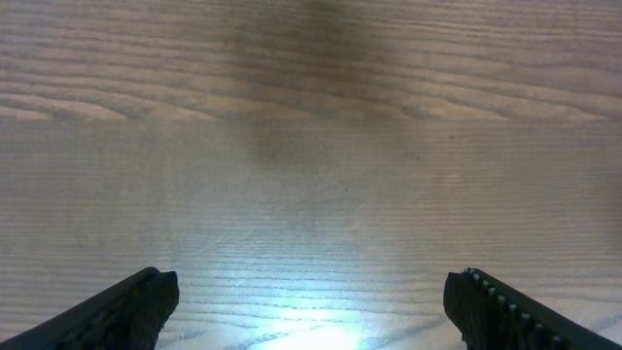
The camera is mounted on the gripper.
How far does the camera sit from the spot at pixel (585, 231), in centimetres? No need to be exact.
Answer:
30 centimetres
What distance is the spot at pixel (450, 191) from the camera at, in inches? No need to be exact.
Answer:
11 inches
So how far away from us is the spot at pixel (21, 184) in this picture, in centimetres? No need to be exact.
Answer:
26 centimetres
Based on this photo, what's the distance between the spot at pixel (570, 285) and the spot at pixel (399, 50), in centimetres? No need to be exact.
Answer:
27 centimetres
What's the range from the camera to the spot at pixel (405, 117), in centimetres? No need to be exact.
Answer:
29 centimetres
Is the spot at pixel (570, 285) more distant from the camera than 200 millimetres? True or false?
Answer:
true
